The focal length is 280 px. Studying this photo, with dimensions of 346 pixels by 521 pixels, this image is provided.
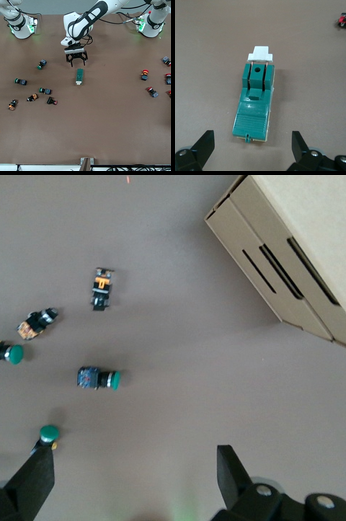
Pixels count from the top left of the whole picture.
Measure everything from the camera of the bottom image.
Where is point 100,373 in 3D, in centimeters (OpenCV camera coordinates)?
(-14.4, 5.1, 54.6)

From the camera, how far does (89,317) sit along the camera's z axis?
52.9 cm

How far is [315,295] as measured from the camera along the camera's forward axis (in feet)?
1.074

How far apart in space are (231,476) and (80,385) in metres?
0.465

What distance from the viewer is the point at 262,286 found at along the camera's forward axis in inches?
19.55

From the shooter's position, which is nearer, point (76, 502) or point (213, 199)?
point (213, 199)

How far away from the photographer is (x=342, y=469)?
2.131ft

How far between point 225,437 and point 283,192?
48.8 centimetres

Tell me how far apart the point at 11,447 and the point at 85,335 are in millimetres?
315

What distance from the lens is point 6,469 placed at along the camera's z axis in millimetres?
608

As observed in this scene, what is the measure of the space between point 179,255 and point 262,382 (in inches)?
12.01

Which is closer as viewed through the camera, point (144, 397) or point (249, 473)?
point (144, 397)

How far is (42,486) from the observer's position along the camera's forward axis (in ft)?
0.432

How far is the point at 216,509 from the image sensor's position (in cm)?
66.3

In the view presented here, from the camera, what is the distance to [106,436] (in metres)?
0.599

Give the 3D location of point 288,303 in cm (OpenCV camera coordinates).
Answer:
(17.6, -6.8, 43.7)

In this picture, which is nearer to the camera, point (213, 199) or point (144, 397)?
point (213, 199)
